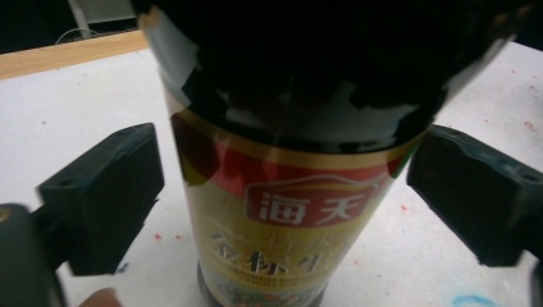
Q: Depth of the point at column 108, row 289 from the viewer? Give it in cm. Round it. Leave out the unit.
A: 16
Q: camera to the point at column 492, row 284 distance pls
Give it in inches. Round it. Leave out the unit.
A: 7
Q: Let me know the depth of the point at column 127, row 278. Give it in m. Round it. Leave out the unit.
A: 0.17
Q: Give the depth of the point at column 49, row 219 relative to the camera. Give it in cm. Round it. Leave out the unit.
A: 6
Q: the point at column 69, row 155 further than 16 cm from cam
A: Yes.
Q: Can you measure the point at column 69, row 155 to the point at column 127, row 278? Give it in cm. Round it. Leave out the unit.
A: 12
